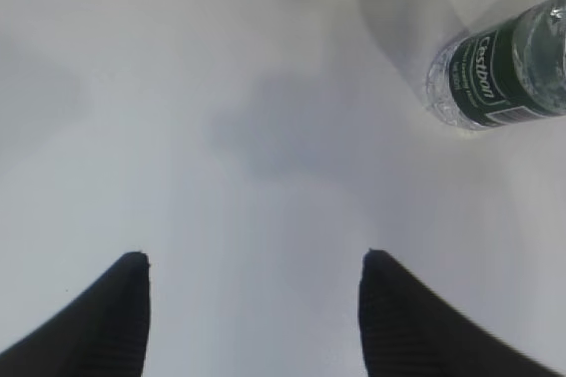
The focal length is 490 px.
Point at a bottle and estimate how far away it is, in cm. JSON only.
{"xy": [498, 78], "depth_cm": 25.3}
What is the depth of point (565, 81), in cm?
22.0
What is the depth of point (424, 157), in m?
0.312
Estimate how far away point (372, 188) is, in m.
0.303
